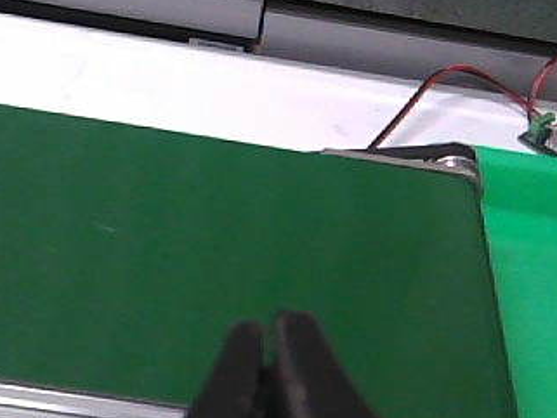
- Is the point at (167, 394) nearer to the point the photo was taken from than the point at (70, 141)? Answer yes or no.
- yes
- Is the point at (54, 411) nearer to the point the photo was taken from than the point at (80, 170)? Answer yes or no.
- yes
- Is the point at (19, 80) nearer to the point the photo was taken from than the point at (370, 238)? Answer yes or no.
- no
- From where this photo was taken, how far away is the point at (49, 214), in cm?
- 35.6 cm
- What is the distance between the point at (54, 411) and the point at (80, 170), measured point to point, in cm?
- 11.7 cm
